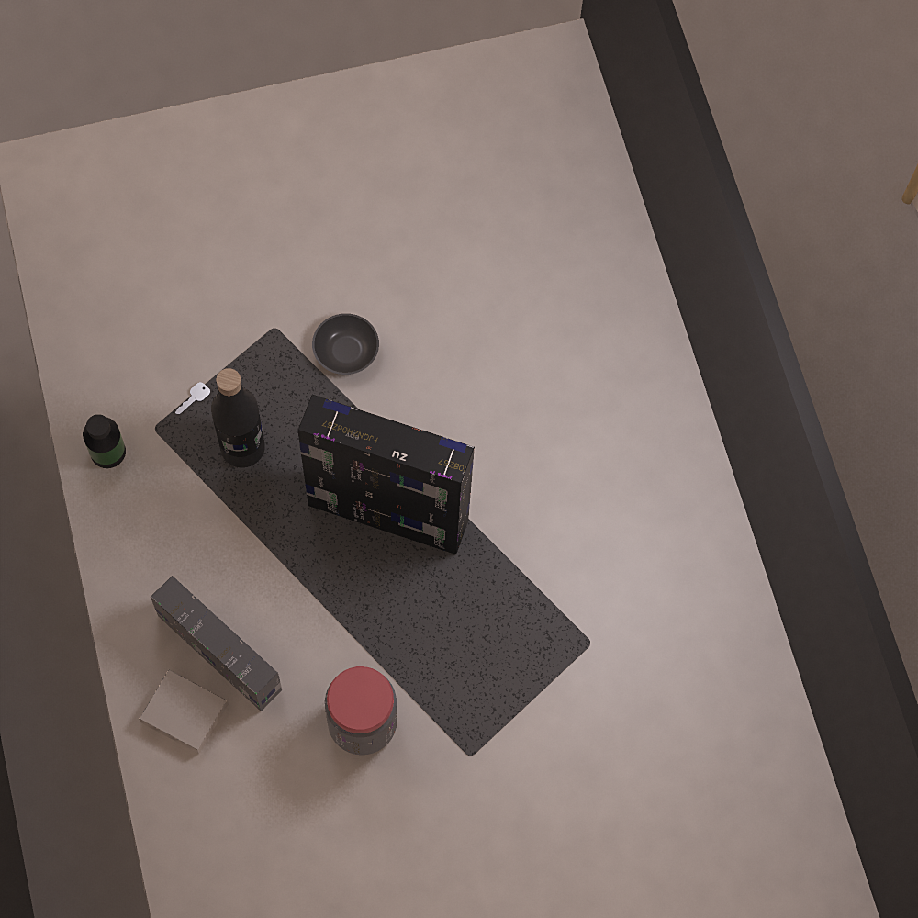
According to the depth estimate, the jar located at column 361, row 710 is 2.49 m from the camera.
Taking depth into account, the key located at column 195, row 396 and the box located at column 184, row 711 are 0.44 m apart.
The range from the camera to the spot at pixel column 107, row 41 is 3.76 m.
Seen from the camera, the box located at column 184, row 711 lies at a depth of 2.58 m.
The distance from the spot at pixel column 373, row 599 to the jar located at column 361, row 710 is 0.22 m.
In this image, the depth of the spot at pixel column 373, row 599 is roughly 2.66 m.
